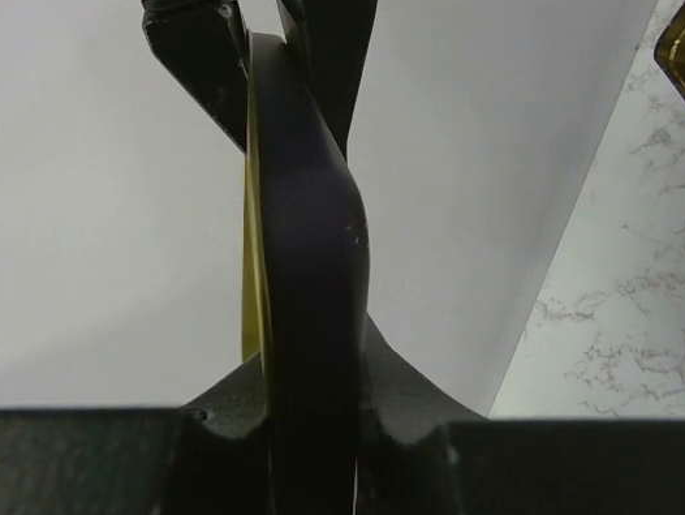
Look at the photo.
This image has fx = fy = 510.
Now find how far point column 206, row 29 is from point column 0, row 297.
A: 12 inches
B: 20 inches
B
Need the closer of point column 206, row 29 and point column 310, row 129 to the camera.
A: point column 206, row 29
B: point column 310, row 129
B
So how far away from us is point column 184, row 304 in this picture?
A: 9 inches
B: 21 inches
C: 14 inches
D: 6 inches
B
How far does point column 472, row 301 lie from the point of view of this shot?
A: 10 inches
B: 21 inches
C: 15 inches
B
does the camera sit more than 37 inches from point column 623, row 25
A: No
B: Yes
A
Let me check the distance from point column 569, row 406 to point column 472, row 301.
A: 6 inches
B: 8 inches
A
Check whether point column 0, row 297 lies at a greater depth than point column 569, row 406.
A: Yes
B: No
A
